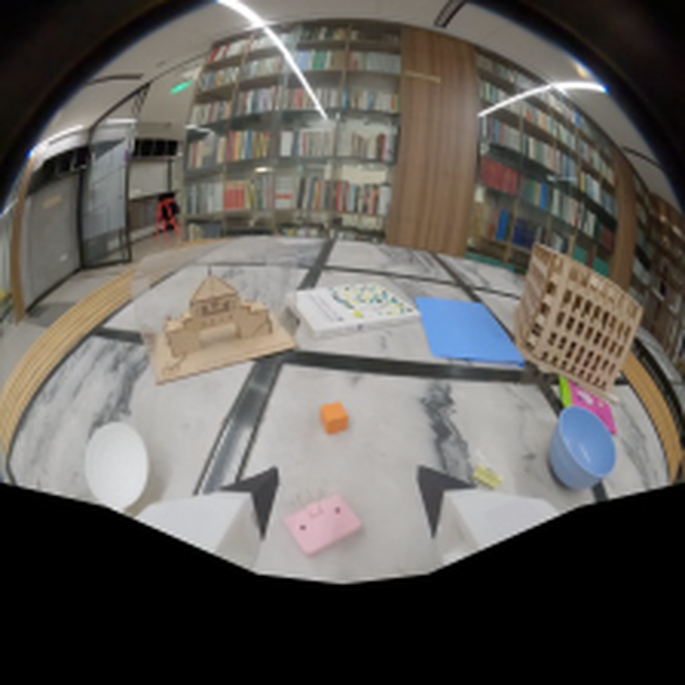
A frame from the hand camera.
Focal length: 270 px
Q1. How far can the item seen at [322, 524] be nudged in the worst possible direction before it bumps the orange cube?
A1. 4.1 inches

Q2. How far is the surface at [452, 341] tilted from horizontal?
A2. 3 deg

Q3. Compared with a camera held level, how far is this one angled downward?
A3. 32 deg

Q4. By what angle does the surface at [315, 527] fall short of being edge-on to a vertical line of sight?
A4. 89 deg

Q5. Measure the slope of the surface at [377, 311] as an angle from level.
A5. 2 deg

